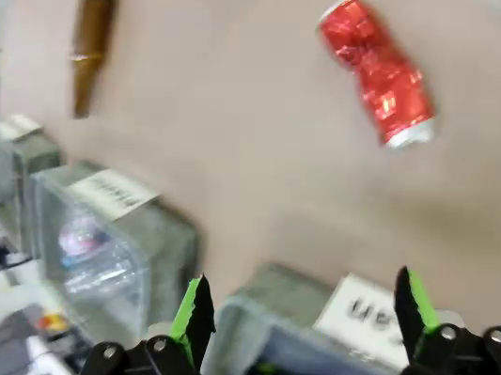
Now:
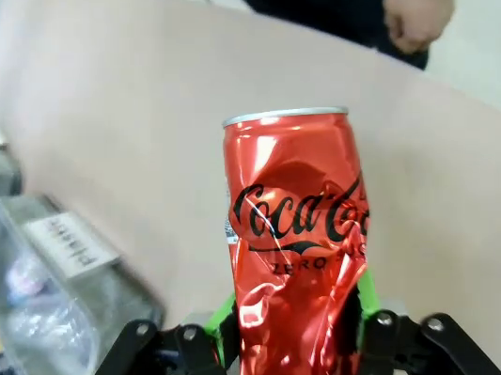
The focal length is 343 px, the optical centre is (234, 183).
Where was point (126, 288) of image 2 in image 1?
[166, 217]
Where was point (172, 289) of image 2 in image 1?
[206, 212]
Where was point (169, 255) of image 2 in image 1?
[199, 182]
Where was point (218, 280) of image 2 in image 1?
[243, 194]
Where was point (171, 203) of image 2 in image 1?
[193, 137]
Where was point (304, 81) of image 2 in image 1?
[283, 11]
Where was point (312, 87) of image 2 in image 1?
[291, 15]
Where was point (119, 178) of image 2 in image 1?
[147, 127]
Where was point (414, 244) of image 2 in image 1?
hidden
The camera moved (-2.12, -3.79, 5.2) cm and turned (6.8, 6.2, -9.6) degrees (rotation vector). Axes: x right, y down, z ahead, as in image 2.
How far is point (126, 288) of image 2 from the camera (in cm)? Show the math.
In image 1: (166, 217)
Lens distortion: too large to triangulate
Depth ≈ 34.2 cm
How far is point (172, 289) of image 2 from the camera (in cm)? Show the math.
In image 1: (206, 212)
Lens distortion: too large to triangulate
Depth ≈ 34.2 cm
